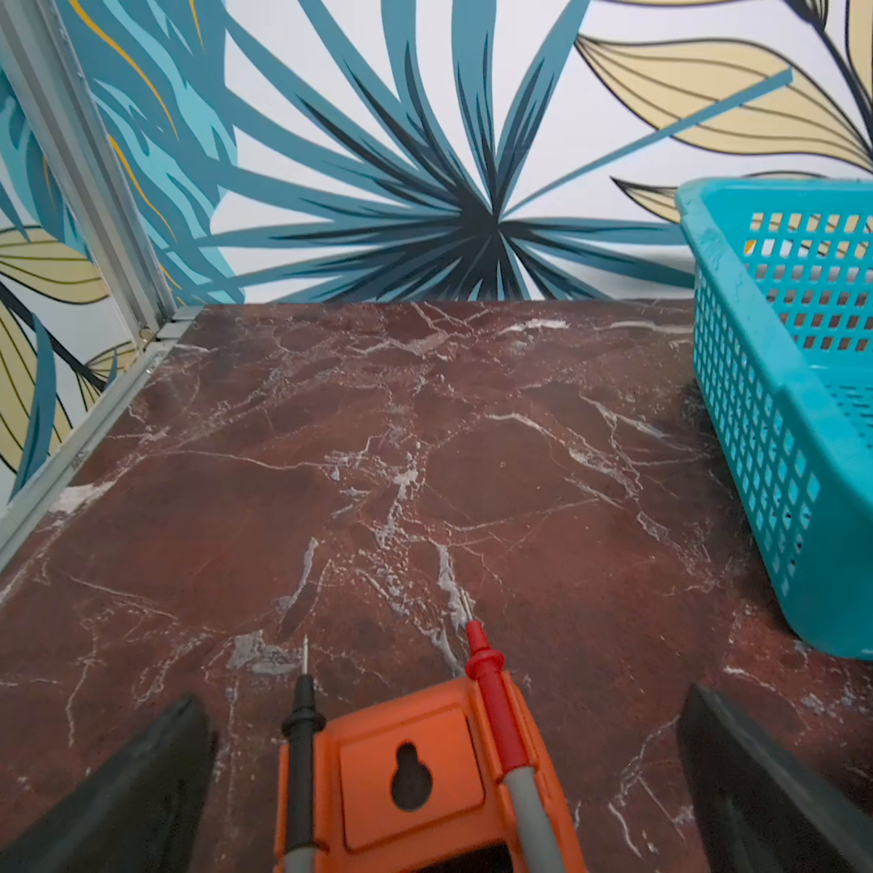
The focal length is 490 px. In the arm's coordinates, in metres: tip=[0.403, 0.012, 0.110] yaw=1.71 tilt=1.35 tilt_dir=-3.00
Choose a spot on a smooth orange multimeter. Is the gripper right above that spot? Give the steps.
Smooth orange multimeter: pixel (407, 780)
Where the gripper would land: (445, 812)
Gap right in the image ≈ -0.011 m
Gap up in the image ≈ 0.009 m
Image right, in the arm's axes = (cos(yaw), sin(yaw)) = (cos(1.71), sin(1.71)) = (-0.139, 0.990)
Image up, in the arm's axes = (-sin(yaw), cos(yaw)) = (-0.990, -0.139)
Move = gap right × image right + gap up × image up = -0.011 × (-0.139, 0.990) + 0.009 × (-0.990, -0.139) = (-0.007, -0.012) m
Target = tip + move = (0.403, 0.012) + (-0.007, -0.012) = (0.396, 0.000) m
Length of the move = √((-0.007)² + (-0.012)²) = 0.014 m
Lined up (within 0.02 m)? 0.014 < 0.02, so yes
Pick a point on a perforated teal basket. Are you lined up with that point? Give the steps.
Perforated teal basket: pixel (745, 423)
Where the gripper would land: (445, 812)
Gap right in the image ≈ 0.138 m
Gap up in the image ≈ 0.134 m
Image right, in the arm's axes = (cos(yaw), sin(yaw)) = (cos(1.71), sin(1.71)) = (-0.139, 0.990)
Image up, in the arm's axes = (-sin(yaw), cos(yaw)) = (-0.990, -0.139)
Move = gap right × image right + gap up × image up = 0.138 × (-0.139, 0.990) + 0.134 × (-0.990, -0.139) = (-0.152, 0.118) m
Target = tip + move = (0.403, 0.012) + (-0.152, 0.118) = (0.251, 0.130) m
Length of the move = √((-0.152)² + 0.118²) = 0.192 m
Lined up (within 0.02 m)? 0.192 ≥ 0.02, so no
